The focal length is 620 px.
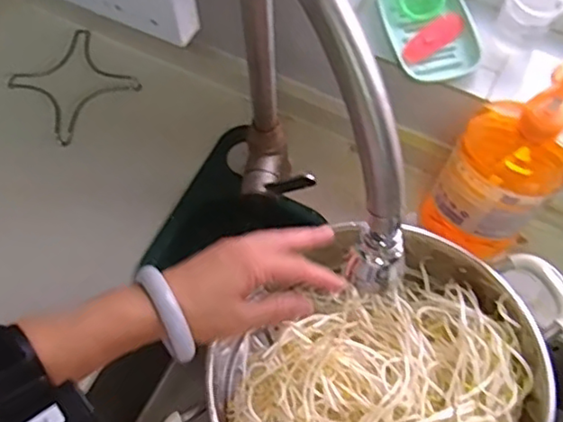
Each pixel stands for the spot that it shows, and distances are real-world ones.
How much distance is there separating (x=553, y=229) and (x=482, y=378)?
0.240 meters

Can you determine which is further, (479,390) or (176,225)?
(176,225)

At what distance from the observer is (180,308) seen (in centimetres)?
42.5

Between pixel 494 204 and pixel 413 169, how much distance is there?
136mm

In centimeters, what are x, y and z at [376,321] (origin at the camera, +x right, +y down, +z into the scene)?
(9.2, 10.8, 58.8)

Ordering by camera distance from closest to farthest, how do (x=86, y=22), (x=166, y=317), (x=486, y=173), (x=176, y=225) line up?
(x=166, y=317) → (x=486, y=173) → (x=176, y=225) → (x=86, y=22)

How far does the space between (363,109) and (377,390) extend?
0.284 metres

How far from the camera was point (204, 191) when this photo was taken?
0.728 meters

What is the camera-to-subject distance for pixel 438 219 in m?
0.698

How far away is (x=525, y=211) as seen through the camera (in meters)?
0.577

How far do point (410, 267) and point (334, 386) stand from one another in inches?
6.06

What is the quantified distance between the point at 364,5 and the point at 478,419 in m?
0.413

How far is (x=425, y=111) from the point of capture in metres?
0.710

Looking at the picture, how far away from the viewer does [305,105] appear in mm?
741

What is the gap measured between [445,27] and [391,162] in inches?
12.69

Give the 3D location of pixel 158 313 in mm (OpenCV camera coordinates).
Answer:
(-85, 72, 423)

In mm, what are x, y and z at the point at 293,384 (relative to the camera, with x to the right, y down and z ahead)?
(10, 150, 518)

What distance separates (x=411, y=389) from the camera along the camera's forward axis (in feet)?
1.716

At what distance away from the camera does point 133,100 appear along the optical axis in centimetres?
77.2

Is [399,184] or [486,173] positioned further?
[486,173]

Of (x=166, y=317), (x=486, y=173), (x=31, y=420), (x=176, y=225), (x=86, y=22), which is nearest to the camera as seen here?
(x=31, y=420)

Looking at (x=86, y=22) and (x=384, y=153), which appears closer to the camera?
(x=384, y=153)

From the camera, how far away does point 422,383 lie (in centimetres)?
53.0
